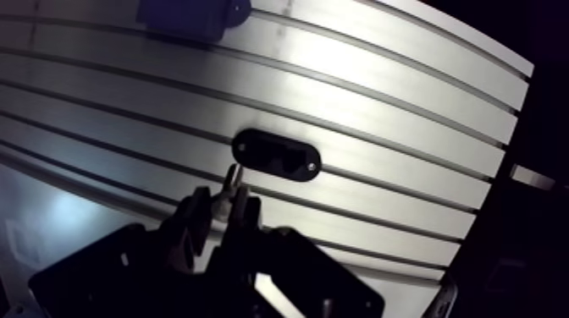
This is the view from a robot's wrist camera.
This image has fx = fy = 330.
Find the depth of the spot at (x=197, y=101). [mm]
Roughly 358 millimeters
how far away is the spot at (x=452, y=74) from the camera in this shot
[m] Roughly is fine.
Roughly 0.33 meters
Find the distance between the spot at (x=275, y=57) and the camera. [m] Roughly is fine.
Roughly 0.34 meters
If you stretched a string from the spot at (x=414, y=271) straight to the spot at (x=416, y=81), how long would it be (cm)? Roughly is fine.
Roughly 27 centimeters
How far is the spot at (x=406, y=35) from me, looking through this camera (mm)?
Roughly 323 millimeters
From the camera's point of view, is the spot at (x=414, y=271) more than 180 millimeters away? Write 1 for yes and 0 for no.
1
